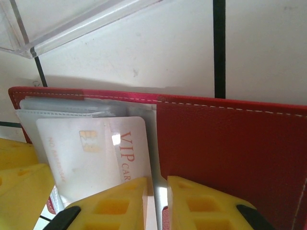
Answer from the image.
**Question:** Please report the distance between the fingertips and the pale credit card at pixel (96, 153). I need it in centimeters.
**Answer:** 3.4 cm

